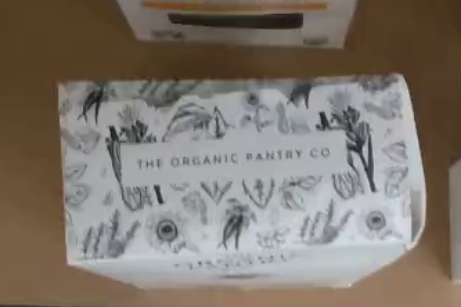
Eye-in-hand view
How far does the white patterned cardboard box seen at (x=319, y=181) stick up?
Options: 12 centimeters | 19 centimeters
19 centimeters

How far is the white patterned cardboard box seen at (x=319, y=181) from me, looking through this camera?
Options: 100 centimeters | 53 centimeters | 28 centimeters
28 centimeters

